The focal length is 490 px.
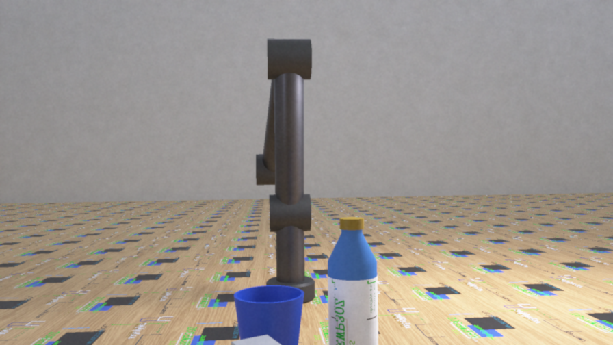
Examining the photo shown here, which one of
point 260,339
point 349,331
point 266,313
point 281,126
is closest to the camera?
point 260,339

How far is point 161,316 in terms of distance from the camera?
0.800 m

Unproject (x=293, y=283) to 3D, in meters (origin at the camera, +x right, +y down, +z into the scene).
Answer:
(-0.022, 0.196, 0.873)

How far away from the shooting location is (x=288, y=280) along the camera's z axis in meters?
0.874

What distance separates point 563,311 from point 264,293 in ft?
1.700

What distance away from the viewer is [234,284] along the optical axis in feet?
3.345

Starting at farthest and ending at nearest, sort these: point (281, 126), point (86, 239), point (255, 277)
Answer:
point (86, 239) > point (255, 277) > point (281, 126)

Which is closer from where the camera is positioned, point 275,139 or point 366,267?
point 366,267

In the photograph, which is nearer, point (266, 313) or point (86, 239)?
point (266, 313)

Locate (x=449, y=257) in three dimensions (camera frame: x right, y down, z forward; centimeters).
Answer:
(37.7, 22.3, 130.0)

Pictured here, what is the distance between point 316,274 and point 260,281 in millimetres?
138

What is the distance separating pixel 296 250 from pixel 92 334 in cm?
34.9

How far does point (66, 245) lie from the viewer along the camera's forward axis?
159.9cm

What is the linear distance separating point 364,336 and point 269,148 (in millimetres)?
493

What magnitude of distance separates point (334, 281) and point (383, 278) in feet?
1.609

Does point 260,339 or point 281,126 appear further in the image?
point 281,126

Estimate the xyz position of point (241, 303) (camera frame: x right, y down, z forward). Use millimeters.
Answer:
(-71, 143, 535)

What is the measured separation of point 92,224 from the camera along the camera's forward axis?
7.271 ft

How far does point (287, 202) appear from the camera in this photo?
868mm

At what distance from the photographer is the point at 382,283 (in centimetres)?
100.8

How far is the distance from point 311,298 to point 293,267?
64 mm

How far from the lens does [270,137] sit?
963 millimetres

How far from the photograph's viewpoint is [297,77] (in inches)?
32.63
